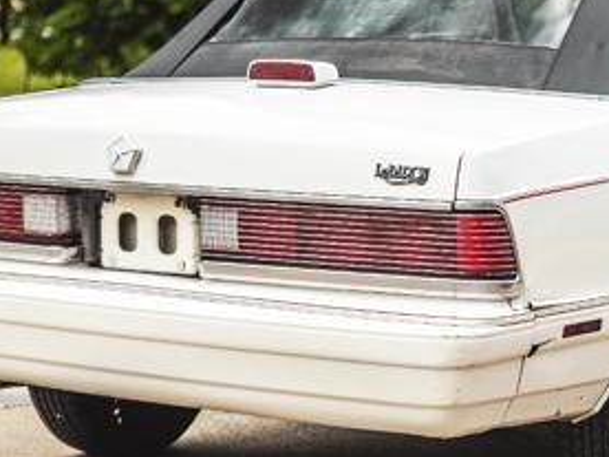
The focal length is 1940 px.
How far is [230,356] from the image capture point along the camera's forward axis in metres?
4.49

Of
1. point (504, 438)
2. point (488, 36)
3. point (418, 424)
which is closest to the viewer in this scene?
point (418, 424)

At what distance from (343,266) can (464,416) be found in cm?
44

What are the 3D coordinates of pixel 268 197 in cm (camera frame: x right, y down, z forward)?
(-8, -7, 452)

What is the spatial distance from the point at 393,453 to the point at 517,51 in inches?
59.5

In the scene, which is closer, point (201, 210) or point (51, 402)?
point (201, 210)

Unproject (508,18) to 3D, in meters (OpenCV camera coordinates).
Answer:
(0.58, -0.59, 5.46)

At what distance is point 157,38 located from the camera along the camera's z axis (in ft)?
74.6

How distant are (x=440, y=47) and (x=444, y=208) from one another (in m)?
1.21

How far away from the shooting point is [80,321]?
4.69 metres

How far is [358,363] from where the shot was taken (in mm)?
4336

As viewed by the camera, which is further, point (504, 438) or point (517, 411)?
point (504, 438)

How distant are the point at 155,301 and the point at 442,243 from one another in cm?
73

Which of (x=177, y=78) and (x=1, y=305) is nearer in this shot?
(x=1, y=305)

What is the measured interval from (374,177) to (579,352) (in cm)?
66

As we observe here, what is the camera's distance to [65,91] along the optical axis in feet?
17.9

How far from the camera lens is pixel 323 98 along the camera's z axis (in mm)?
4969

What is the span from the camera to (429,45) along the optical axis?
5.43 meters

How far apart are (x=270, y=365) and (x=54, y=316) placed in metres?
0.60

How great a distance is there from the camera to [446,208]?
4.30 metres

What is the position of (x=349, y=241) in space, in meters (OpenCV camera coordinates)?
(0.10, 0.03, 4.44)

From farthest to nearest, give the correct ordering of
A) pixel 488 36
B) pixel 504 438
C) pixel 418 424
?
pixel 504 438, pixel 488 36, pixel 418 424

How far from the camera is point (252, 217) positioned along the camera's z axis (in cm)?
457
